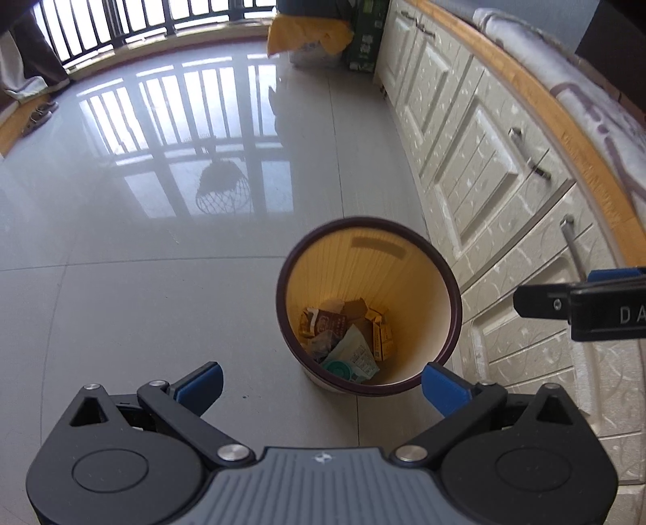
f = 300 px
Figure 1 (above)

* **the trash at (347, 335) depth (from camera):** 54.0 centimetres
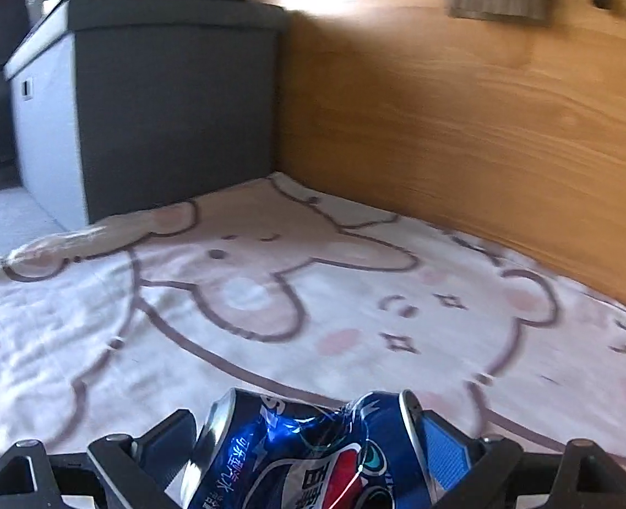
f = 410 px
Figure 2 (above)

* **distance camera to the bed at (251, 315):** 38.1 centimetres
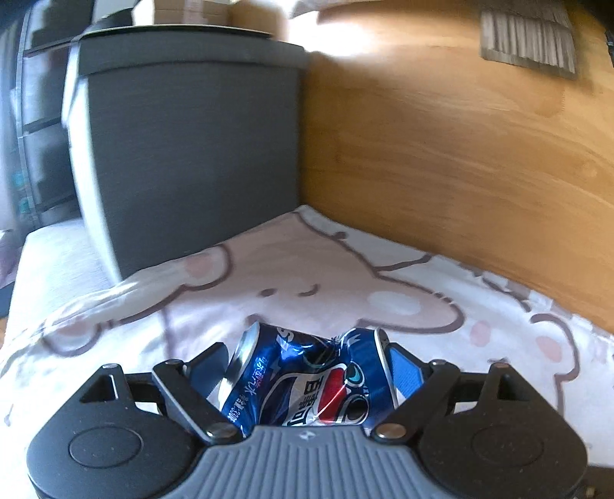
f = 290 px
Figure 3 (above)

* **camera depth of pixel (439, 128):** 32.8 centimetres
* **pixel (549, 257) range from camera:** 28.7 centimetres
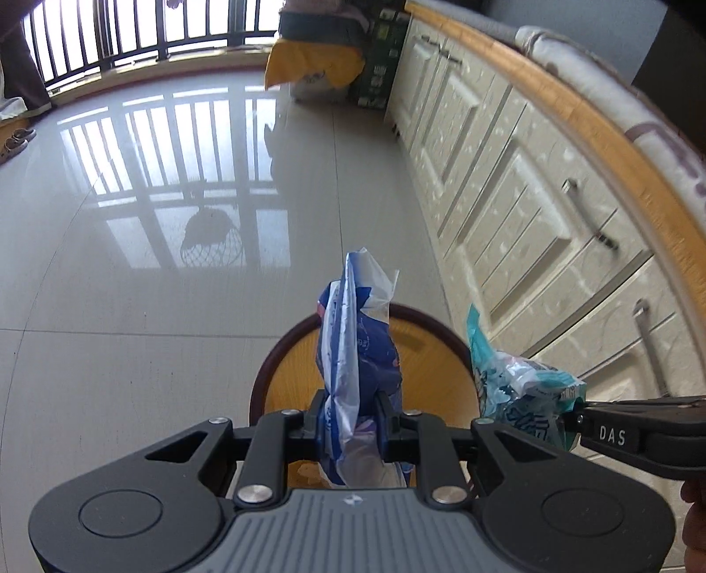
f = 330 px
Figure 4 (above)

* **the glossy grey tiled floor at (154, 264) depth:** 64.8 centimetres
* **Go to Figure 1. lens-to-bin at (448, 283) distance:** 40.3 centimetres
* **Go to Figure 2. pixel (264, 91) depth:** 67.1 centimetres
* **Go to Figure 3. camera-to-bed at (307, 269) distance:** 40.3 centimetres
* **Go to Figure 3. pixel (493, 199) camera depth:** 31.9 centimetres
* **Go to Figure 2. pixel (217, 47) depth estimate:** 57.0 centimetres
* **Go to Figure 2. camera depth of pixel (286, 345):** 34.2 centimetres
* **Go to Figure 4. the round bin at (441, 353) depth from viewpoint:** 37.5 centimetres
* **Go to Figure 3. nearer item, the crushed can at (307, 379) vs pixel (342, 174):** the crushed can at (307, 379)
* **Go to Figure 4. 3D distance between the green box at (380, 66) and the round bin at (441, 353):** 116.1 centimetres
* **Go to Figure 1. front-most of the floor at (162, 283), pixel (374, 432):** pixel (374, 432)
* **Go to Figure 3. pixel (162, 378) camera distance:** 8.1 centimetres
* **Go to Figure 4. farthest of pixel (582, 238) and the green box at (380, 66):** the green box at (380, 66)
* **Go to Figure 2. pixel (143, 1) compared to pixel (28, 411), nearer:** pixel (28, 411)
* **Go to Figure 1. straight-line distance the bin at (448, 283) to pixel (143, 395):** 40.4 centimetres
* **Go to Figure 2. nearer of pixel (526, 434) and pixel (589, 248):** pixel (526, 434)
